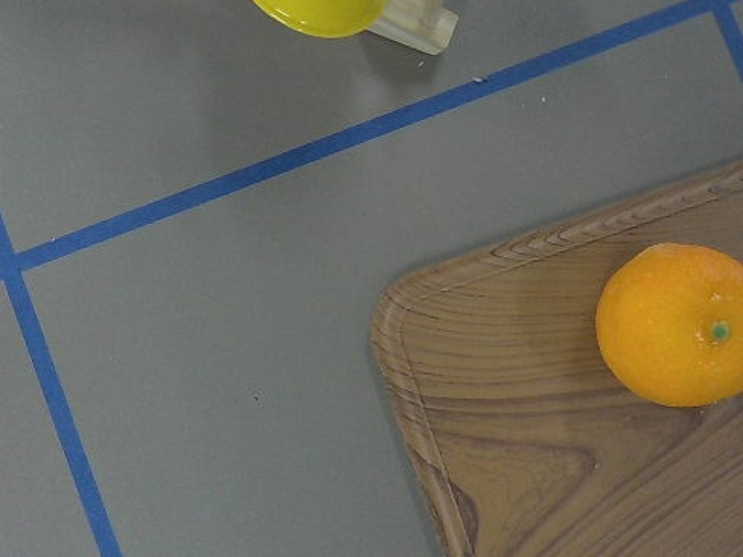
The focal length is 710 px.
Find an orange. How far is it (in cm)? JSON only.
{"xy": [685, 327], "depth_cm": 30.3}
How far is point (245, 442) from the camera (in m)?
0.364
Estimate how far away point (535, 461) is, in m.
0.352
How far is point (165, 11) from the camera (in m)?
0.377
